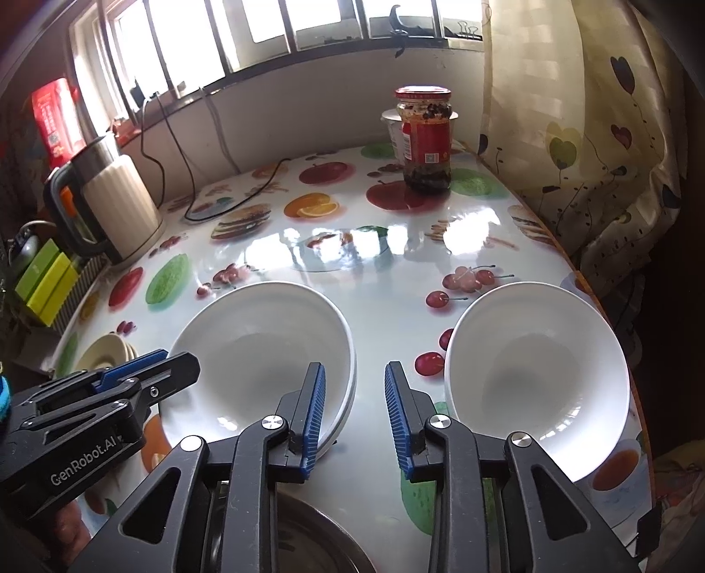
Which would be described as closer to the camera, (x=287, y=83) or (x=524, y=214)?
(x=524, y=214)

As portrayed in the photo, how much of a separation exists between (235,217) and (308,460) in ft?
1.249

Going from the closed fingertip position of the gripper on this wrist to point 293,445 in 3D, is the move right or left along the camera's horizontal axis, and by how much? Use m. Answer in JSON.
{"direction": "left", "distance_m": 0.018}

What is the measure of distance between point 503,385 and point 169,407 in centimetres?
19.5

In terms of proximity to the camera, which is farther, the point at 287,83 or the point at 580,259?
the point at 287,83

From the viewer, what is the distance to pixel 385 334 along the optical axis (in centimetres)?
20.1

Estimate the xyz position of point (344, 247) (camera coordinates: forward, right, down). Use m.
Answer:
(0.273, -0.008, -0.052)

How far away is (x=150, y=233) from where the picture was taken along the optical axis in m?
0.376

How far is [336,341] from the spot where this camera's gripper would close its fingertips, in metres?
0.018

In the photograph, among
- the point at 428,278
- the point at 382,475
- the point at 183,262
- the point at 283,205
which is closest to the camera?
the point at 382,475

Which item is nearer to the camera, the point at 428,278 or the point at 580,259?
the point at 428,278

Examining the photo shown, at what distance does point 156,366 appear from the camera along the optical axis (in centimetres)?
11.1

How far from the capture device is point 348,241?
0.279m

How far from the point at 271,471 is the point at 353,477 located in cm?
10.2

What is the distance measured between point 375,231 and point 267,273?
0.121 m

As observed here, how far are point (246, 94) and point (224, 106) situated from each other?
56mm

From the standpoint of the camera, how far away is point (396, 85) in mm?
393

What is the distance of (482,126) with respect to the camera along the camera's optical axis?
371 mm

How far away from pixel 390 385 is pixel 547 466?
6.8 centimetres

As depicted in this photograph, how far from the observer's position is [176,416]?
0.374ft

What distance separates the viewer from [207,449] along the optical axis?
6.2 centimetres

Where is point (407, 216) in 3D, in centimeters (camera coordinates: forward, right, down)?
(29.3, 6.3, -9.4)

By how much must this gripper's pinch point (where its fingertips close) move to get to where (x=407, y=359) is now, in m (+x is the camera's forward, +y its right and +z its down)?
(0.056, 0.038, 0.006)

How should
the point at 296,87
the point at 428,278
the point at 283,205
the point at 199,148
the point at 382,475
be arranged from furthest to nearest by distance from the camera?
the point at 199,148, the point at 296,87, the point at 283,205, the point at 428,278, the point at 382,475

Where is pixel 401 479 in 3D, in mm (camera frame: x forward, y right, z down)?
(133, 29, 107)

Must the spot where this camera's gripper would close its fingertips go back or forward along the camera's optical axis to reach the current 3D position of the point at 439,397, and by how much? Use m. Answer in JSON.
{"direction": "forward", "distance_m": 0.033}

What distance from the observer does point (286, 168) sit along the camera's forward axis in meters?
0.464
